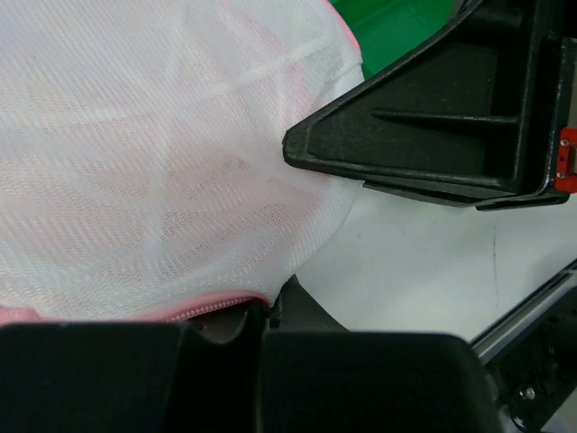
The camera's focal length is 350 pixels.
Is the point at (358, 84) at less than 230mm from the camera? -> Yep.
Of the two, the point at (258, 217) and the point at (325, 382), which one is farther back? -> The point at (258, 217).
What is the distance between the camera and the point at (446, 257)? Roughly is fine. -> 371mm.
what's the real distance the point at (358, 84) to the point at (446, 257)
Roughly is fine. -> 284mm.
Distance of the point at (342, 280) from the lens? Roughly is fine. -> 315mm.
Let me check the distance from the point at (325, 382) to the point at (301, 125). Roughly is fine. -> 111mm.
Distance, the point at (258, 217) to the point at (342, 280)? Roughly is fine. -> 205mm.
